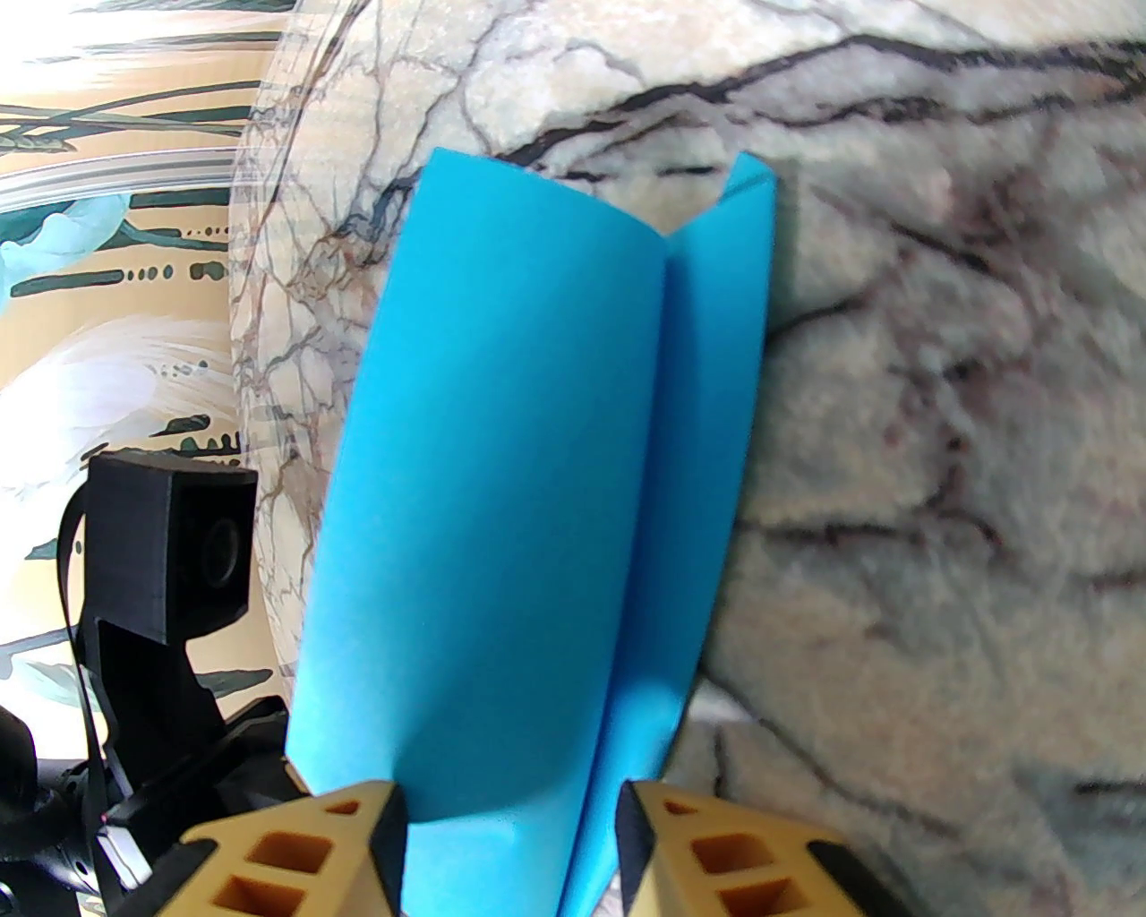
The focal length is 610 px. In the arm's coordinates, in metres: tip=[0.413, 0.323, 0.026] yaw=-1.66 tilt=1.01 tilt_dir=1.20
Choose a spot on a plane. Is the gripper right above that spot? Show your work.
Plane: pixel (500, 449)
Spot straight below the gripper: (590, 737)
Gap right in the image ≈ 0.000 m
Gap up in the image ≈ 0.053 m
Image right, in the arm's axes = (cos(yaw), sin(yaw)) = (cos(-1.66), sin(-1.66)) = (-0.089, -0.996)
Image up, in the arm's axes = (-sin(yaw), cos(yaw)) = (0.996, -0.089)
Move = gap right × image right + gap up × image up = 0.000 × (-0.089, -0.996) + 0.053 × (0.996, -0.089) = (0.053, -0.005) m
Goal = tip + move = (0.413, 0.323) + (0.053, -0.005) = (0.466, 0.318) m
Distance to move = √(0.053² + (-0.005)²) = 0.053 m
Lined up (within 0.02 m)? 0.053 ≥ 0.02, so no
